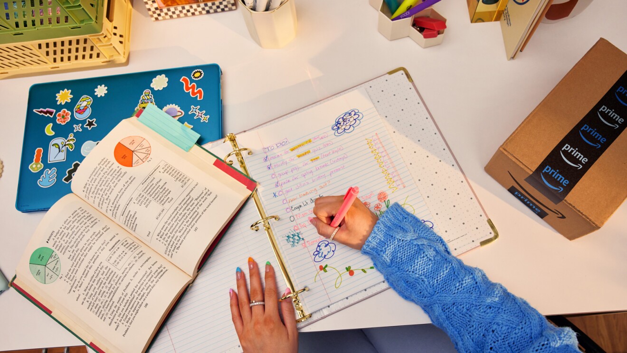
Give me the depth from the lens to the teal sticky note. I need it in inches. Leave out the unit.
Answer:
23.7
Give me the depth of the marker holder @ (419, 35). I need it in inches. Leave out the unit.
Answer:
24.5
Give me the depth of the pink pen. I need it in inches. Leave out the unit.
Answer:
20.4
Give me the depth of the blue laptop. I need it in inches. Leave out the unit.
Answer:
25.0
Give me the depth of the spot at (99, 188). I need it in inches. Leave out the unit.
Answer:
22.4
